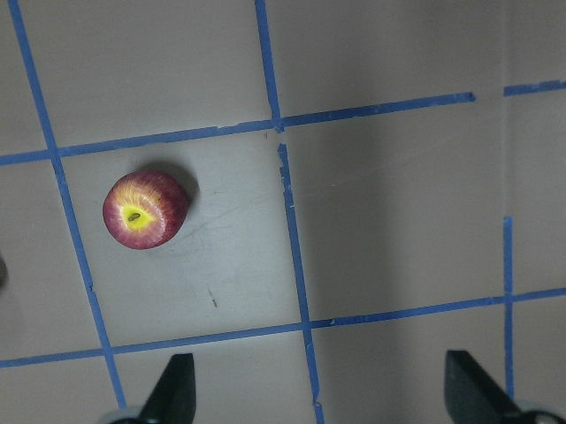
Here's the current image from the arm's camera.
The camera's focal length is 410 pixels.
Would you say the spot at pixel <220, 22> or the spot at pixel <385, 282> is farther from the camera? Answer in JSON.
=> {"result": "spot at pixel <385, 282>"}
Would you say the spot at pixel <67, 27> or the spot at pixel <218, 341> is farther from the camera? Answer in JSON.
=> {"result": "spot at pixel <218, 341>"}
Estimate the distance that separates the spot at pixel <65, 264> and the spot at pixel <385, 282>. Report lengths in m. Roughly is fine. Answer in JSON.
=> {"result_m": 0.37}
Range to the spot at pixel <65, 264> in m? Roughly is fine. Answer in JSON.
=> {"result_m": 0.46}
I need the actual distance from the spot at pixel <218, 341> to the spot at pixel <191, 241>, not the on-screen one. Report lengths in m. Roughly is fine. Answer in JSON.
=> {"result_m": 0.13}
